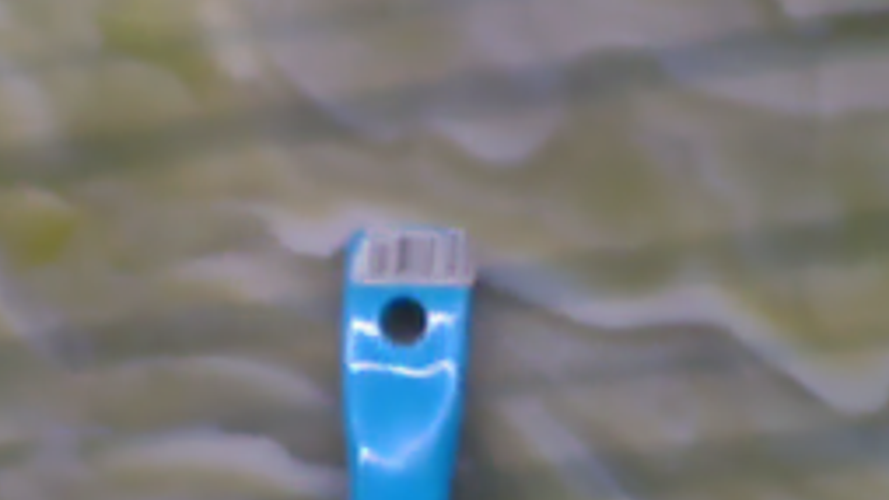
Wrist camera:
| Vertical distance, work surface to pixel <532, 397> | 0 in |
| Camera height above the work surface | 13 in |
